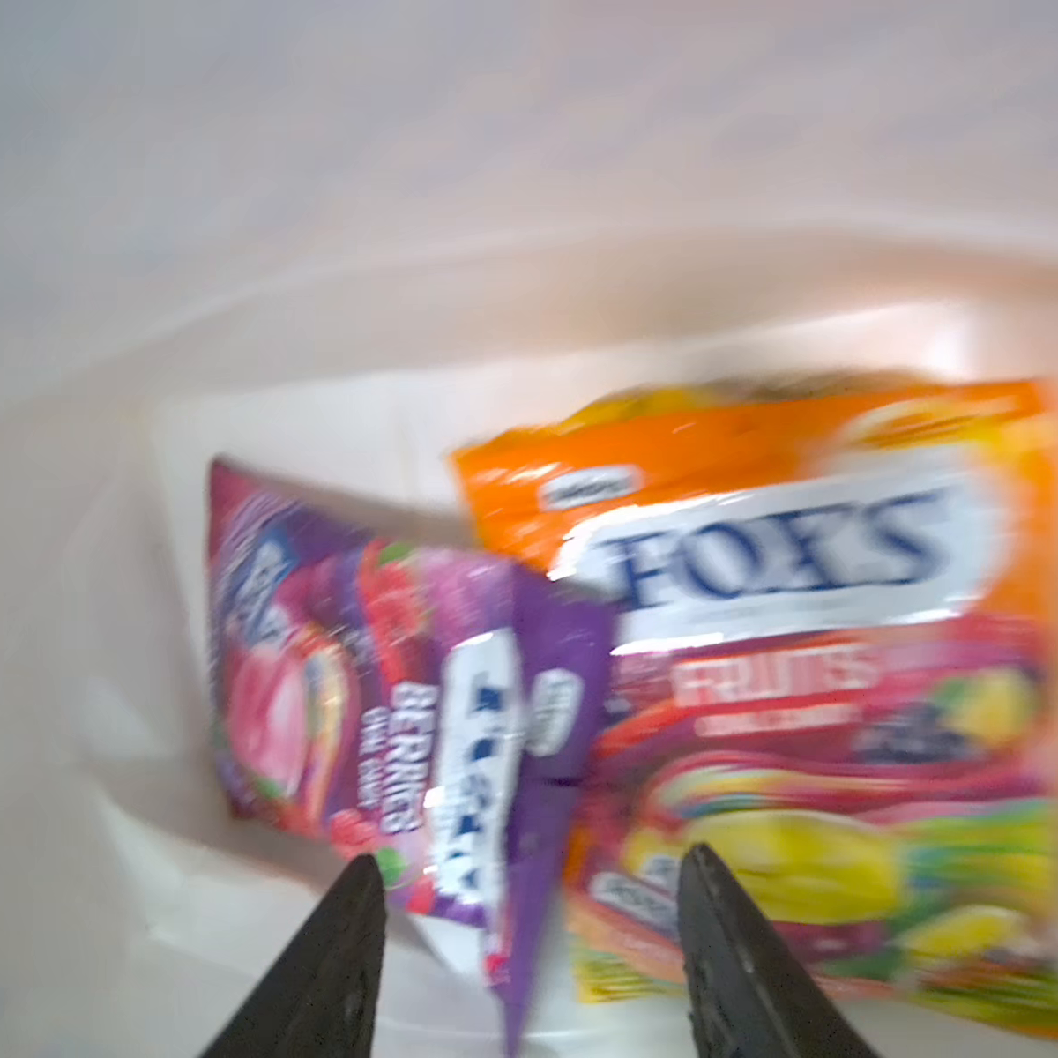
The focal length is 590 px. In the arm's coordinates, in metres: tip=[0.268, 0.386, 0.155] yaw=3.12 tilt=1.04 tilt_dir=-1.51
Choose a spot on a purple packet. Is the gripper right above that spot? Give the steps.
Purple packet: pixel (364, 677)
Spot straight below the gripper: (571, 902)
Error right in the image ≈ -0.063 m
Error up in the image ≈ 0.059 m
Image right, in the arm's axes = (cos(yaw), sin(yaw)) = (cos(3.12), sin(3.12)) = (-1.000, 0.022)
Image up, in the arm's axes = (-sin(yaw), cos(yaw)) = (-0.022, -1.000)
Move = error right × image right + error up × image up = -0.063 × (-1.000, 0.022) + 0.059 × (-0.022, -1.000) = (0.062, -0.060) m
Target = tip + move = (0.268, 0.386) + (0.062, -0.060) = (0.330, 0.326) m
Length of the move = √(0.062² + (-0.060)²) = 0.086 m
Lined up (within 0.02 m)? 0.086 ≥ 0.02, so no
